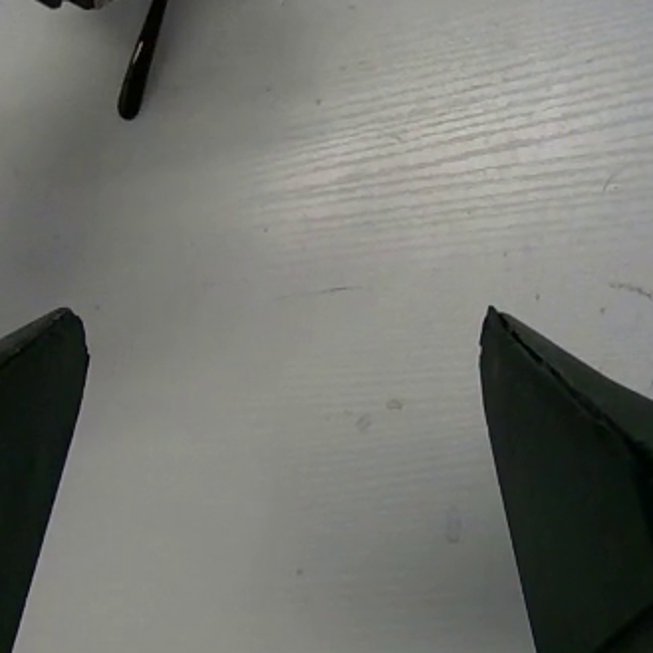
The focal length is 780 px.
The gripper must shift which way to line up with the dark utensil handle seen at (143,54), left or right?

From the hand's current position, the dark utensil handle seen at (143,54) is to the left.

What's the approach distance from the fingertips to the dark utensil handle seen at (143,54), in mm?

In the gripper's forward direction, the gap from the tips to the dark utensil handle seen at (143,54) measures 212 millimeters.

